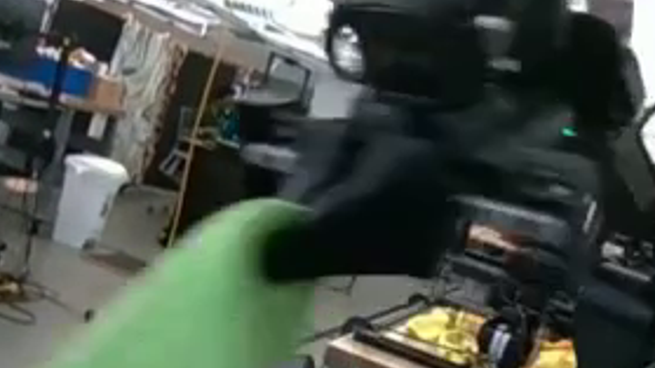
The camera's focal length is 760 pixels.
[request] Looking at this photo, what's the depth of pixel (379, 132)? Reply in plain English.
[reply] It's about 0.32 m away.
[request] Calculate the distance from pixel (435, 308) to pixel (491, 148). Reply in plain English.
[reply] approx 2.28 m
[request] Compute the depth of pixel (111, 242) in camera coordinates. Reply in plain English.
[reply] 5.81 m or so.
